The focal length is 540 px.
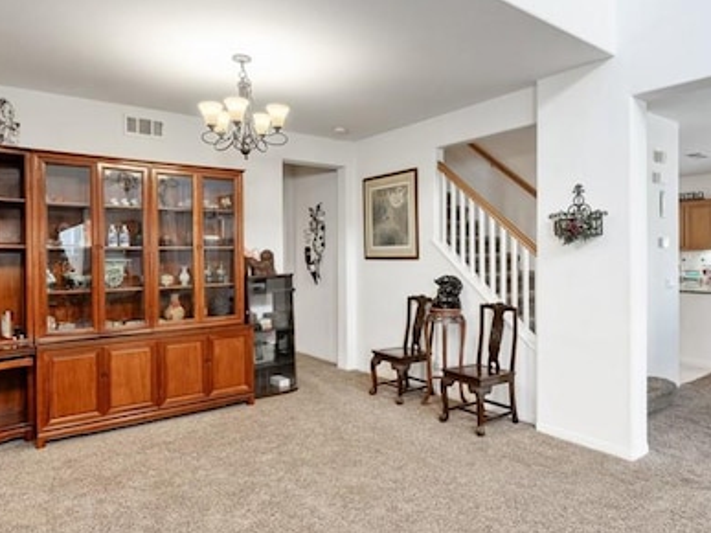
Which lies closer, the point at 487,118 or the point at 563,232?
the point at 563,232

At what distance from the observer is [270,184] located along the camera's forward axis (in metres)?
5.52

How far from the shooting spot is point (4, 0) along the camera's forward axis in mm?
2788

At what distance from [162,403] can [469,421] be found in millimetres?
2400

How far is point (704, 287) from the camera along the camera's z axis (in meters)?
6.19

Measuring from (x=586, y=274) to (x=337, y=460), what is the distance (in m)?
2.05

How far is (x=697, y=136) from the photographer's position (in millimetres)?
5708

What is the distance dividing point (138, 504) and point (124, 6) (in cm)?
258

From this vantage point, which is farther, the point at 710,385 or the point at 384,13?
the point at 710,385

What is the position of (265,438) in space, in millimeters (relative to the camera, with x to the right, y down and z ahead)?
(-626, 1215, 3900)

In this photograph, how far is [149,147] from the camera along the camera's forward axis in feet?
15.9

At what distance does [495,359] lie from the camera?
4.15m

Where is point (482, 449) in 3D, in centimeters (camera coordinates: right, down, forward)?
(85, 121, 357)

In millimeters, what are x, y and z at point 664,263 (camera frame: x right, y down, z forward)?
(2973, -28, 5017)

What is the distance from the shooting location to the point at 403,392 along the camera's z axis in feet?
16.3

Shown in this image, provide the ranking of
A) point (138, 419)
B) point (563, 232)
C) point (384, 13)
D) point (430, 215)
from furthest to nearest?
1. point (430, 215)
2. point (138, 419)
3. point (563, 232)
4. point (384, 13)

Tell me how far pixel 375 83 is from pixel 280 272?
2.26 meters

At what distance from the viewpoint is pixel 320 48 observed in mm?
3338

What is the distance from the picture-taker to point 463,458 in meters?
3.42

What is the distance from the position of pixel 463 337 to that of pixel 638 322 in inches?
58.5

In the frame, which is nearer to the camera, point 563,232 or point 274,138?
point 563,232

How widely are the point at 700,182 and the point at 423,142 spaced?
5.86 meters

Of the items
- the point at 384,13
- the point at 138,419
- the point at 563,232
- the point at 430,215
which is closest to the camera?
the point at 384,13
